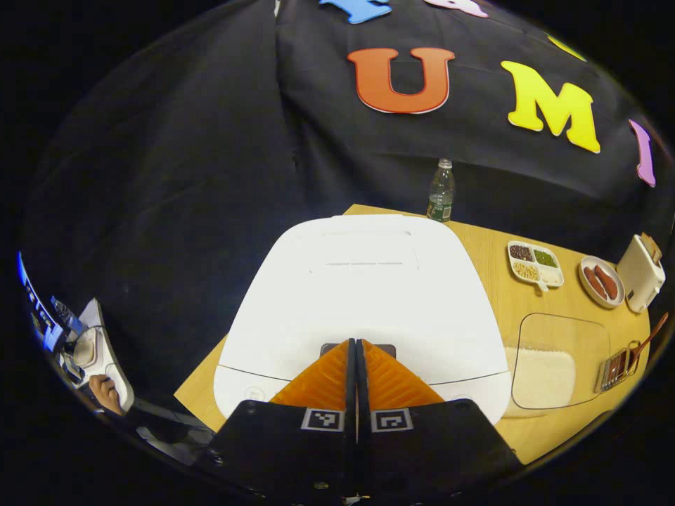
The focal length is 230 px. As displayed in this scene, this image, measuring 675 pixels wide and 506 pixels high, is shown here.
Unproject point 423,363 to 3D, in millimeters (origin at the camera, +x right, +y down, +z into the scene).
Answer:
(61, 93, 138)

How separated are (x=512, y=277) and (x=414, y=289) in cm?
31.5

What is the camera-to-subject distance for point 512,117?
13.60 inches

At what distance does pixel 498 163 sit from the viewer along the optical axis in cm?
45.0

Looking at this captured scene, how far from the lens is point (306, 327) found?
0.590 ft

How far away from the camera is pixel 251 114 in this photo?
53.8 centimetres

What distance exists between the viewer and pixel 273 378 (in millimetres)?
142

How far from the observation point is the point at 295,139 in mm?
674

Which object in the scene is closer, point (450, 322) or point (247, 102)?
point (450, 322)

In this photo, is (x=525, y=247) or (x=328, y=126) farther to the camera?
(x=328, y=126)

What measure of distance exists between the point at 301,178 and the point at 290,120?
248 mm

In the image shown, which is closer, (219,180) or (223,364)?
(223,364)

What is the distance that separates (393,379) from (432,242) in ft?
0.598

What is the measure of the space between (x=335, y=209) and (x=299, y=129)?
1.132 ft

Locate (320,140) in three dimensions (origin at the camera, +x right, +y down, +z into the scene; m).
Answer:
(-0.065, -0.411, 0.643)

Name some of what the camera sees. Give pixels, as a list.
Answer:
- dark button [387,347]
- table [498,309]
- white rice cooker [364,281]

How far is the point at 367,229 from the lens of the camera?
26.7 cm

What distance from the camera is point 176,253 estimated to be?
1.890ft
